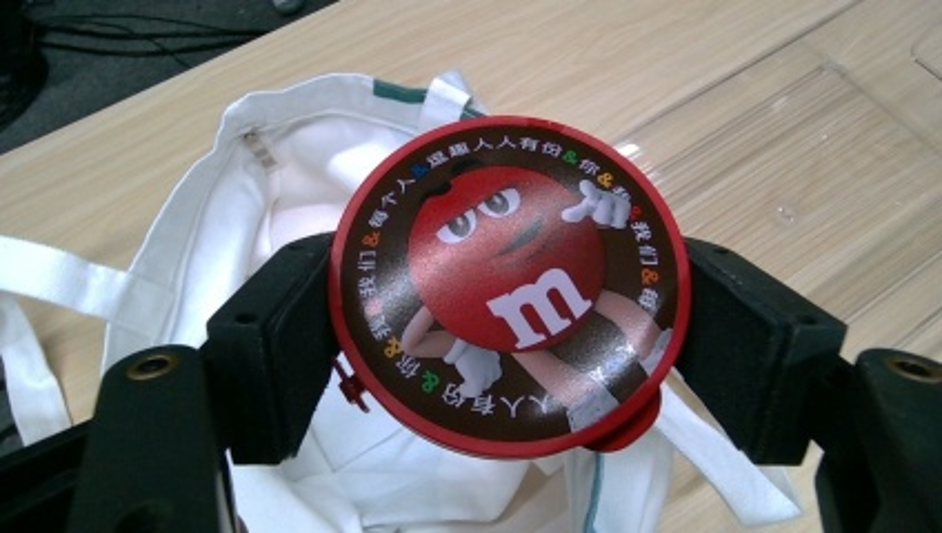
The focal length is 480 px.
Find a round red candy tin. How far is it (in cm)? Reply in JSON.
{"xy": [512, 274], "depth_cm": 8.9}
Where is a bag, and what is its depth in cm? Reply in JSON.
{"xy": [372, 480], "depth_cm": 26.6}
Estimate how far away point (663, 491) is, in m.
0.223
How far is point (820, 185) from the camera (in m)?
0.333
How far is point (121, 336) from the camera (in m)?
0.225
